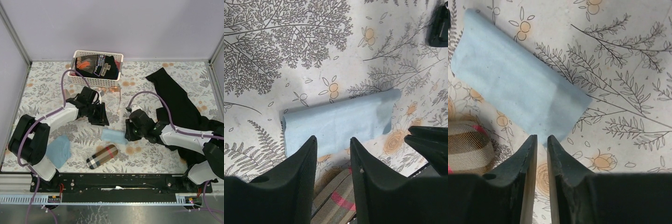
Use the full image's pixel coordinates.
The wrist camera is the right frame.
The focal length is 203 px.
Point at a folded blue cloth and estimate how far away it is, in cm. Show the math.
Location: (520, 89)
Endpoints: (460, 41), (573, 126)
Size in the image = sqrt((573 - 460)^2 + (126 - 41)^2) = 141 px
True size ≈ 13.8 cm
Depth = focal length * true size / size in the image = 203 * 13.8 / 141 = 19.9 cm
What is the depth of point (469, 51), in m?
0.198
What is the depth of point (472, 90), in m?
0.209
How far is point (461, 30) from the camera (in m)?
0.197
